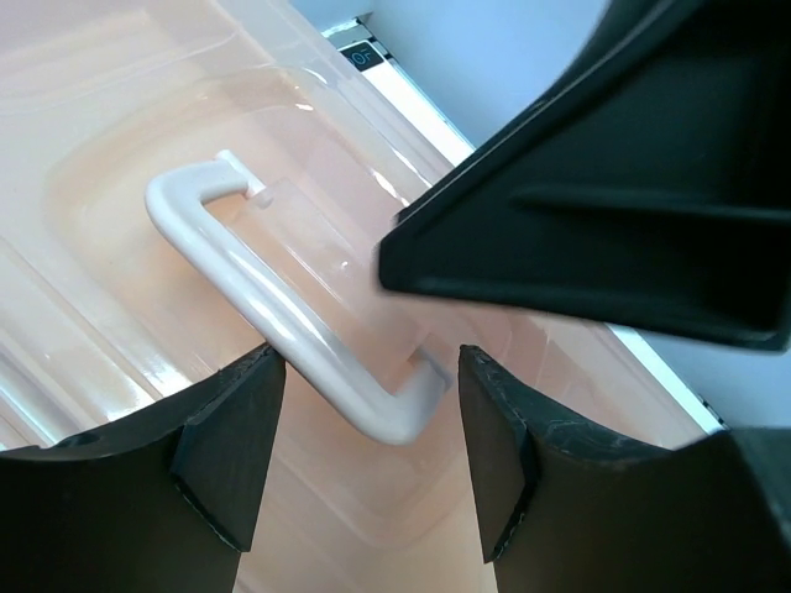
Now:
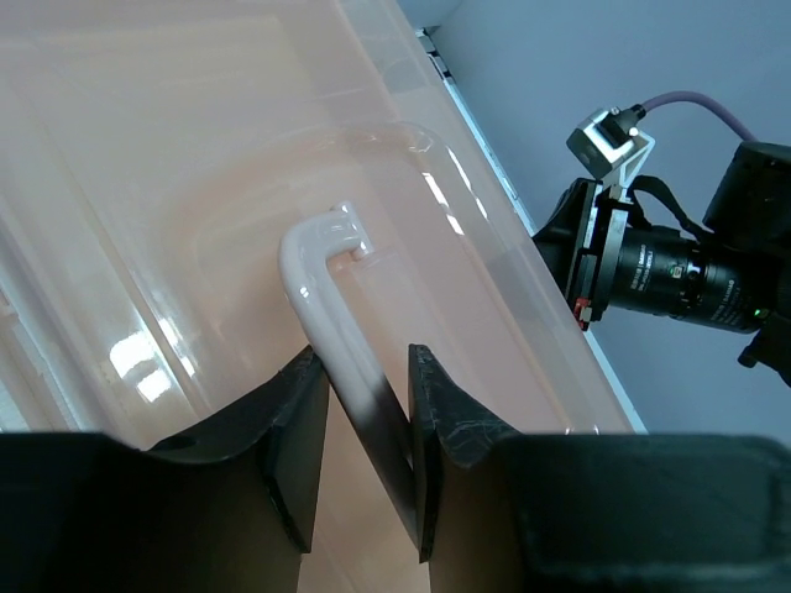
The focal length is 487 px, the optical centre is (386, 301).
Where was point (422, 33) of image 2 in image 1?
[355, 23]
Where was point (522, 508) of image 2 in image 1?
on the gripper
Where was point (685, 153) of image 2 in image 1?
hidden
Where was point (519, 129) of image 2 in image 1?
[468, 92]
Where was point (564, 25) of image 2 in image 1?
out of view
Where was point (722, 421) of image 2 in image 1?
hidden
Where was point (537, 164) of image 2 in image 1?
[493, 123]
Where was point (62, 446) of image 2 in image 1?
on the gripper
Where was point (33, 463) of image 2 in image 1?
on the gripper
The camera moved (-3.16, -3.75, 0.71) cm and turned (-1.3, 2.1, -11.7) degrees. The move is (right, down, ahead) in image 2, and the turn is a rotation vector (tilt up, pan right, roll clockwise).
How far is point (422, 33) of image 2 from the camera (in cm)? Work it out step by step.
Same point in image 1: (355, 23)
Lens distortion: small
Corrected for the turn = (355, 23) rotated by (1.3, -2.1, 11.7) degrees = (396, 6)
Disparity in y = 6 - 33 = -27 px
Pixels from centre = 6 - 301 = -295 px
Depth = (focal length · move down - pixels from centre · move ahead) / disparity = (487 · (-3.75) - (-295) · 0.71) / (-27) = (-1826.25 - (-209.45)) / (-27) = -1616.8 / (-27) = 59.9 cm
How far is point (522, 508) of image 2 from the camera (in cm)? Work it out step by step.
Same point in image 1: it moves with the camera, so can't triangulate
Depth ≈ 3.7 cm
